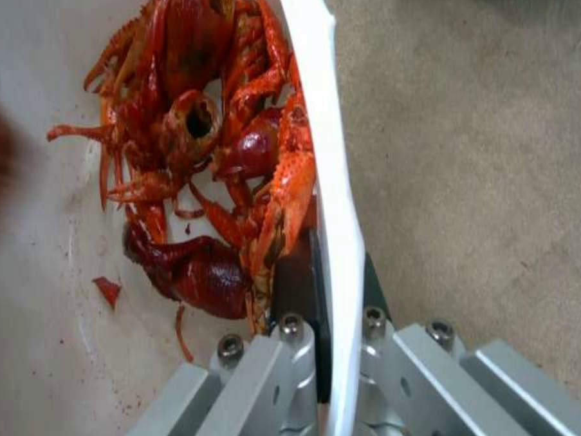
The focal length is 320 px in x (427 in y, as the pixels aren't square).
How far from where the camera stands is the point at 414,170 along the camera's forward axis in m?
0.664

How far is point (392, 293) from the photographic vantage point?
698 millimetres

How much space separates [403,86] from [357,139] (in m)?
0.125

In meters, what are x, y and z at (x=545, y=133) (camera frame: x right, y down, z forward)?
(0.463, -0.115, 0.566)

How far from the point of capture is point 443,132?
0.638 metres

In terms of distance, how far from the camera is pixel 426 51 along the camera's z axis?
644 mm

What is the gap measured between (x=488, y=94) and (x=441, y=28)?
136 millimetres

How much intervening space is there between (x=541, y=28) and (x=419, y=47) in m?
0.203

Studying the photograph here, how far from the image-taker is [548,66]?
22.04 inches

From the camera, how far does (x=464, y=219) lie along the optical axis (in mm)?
629

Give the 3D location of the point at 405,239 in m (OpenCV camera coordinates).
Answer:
(0.248, 0.036, 0.680)

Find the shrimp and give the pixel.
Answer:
[202,135]

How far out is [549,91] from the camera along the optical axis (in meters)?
0.561

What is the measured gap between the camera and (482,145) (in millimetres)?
610

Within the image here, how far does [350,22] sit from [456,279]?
18.80 inches
